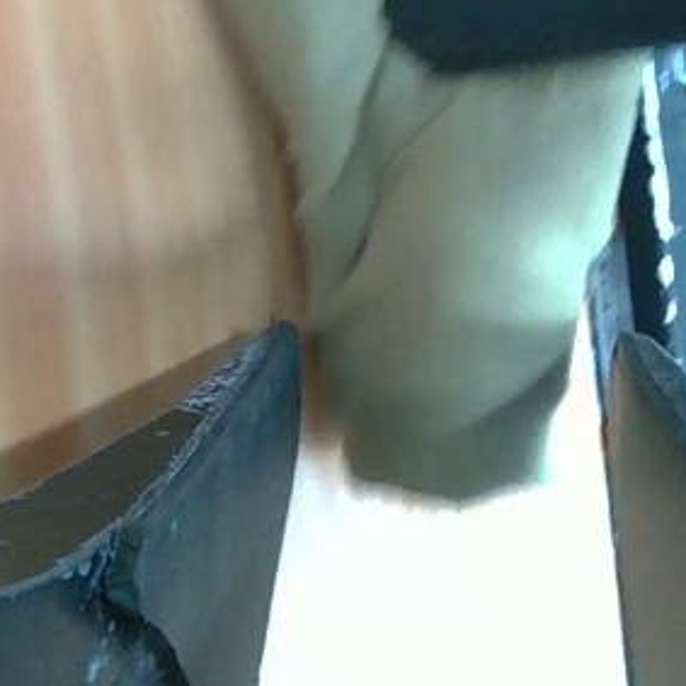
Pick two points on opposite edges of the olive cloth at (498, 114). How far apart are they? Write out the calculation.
Real size: about 4.9 cm
Opposite edges: (296, 173), (638, 75)
Size in pixels = sqrt((638 - 296)^2 + (173 - 75)^2) = 356 px
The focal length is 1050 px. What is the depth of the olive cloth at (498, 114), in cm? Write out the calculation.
Depth = focal length * real size / size in pixels = 1050 * 4.9 / 356 = 14.5 cm
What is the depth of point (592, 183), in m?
0.145
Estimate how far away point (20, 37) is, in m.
0.122
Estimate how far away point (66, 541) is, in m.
0.077
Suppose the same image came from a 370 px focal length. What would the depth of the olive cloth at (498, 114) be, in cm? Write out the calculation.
Depth = focal length * real size / size in pixels = 370 * 4.9 / 356 = 5.1 cm
